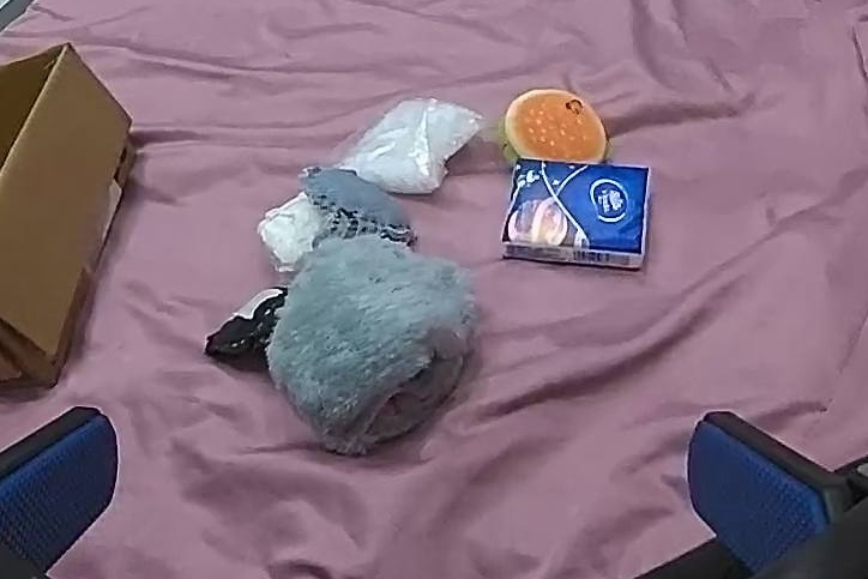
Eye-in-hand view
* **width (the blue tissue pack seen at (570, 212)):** 7 centimetres.
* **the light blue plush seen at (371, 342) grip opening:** 8 centimetres.
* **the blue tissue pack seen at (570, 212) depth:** 43 centimetres.
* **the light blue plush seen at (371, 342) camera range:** 35 centimetres.
